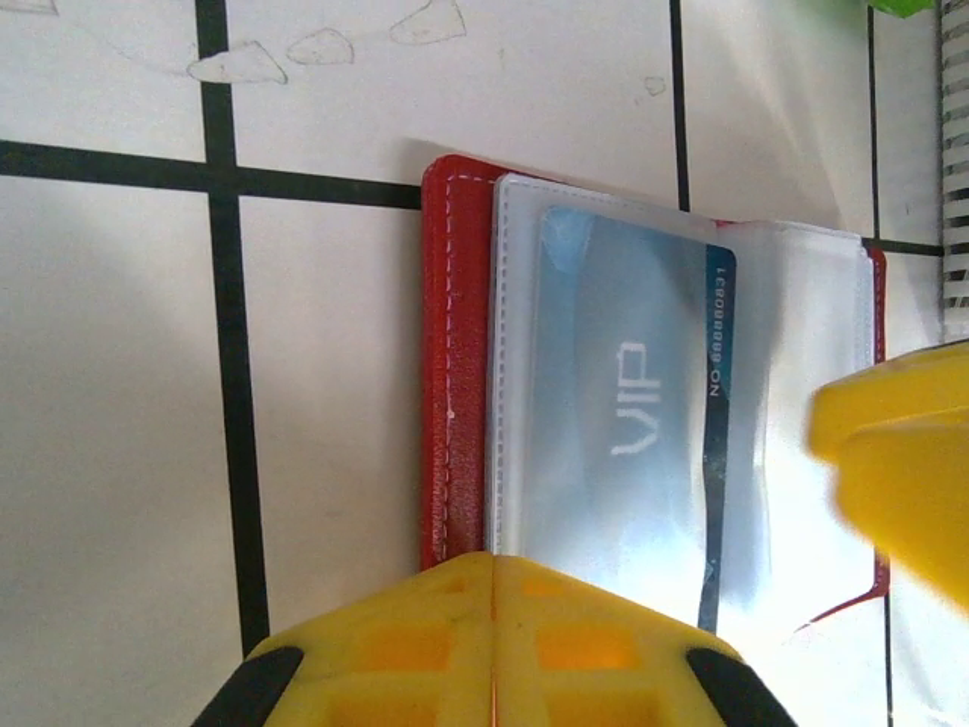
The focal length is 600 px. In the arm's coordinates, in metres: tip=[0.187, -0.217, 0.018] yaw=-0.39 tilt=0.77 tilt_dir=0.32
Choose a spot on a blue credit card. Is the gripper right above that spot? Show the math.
Blue credit card: pixel (633, 306)
Going straight down, the gripper lands at: (453, 567)
Offset right in the image ≈ 0.032 m
Offset up in the image ≈ 0.046 m
Image right, in the arm's axes = (cos(yaw), sin(yaw)) = (cos(-0.39), sin(-0.39)) = (0.925, -0.380)
Image up, in the arm's axes = (-sin(yaw), cos(yaw)) = (0.380, 0.925)
Move = offset right * image right + offset up * image up = 0.032 * (0.925, -0.380) + 0.046 * (0.380, 0.925) = (0.047, 0.030) m
New position = tip + move = (0.187, -0.217) + (0.047, 0.030) = (0.234, -0.187) m
Length of the move = sqrt(0.047^2 + 0.030^2) = 0.056 m
Lined up (within 0.02 m)? 0.056 >= 0.02, so no
